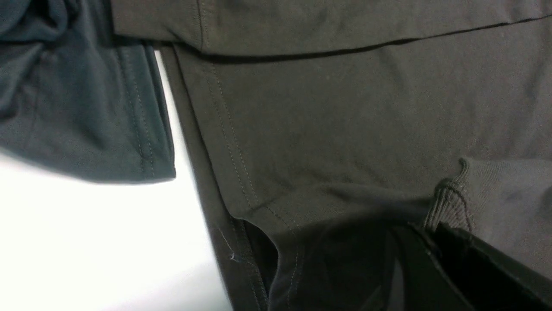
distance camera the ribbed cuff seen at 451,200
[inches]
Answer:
~5 inches.
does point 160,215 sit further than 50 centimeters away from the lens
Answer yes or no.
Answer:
No.
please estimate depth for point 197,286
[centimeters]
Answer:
~24 centimeters.
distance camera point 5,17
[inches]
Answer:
~8 inches.
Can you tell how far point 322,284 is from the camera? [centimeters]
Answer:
~26 centimeters.
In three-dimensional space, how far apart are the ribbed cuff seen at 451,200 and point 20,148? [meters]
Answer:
~0.23 meters.
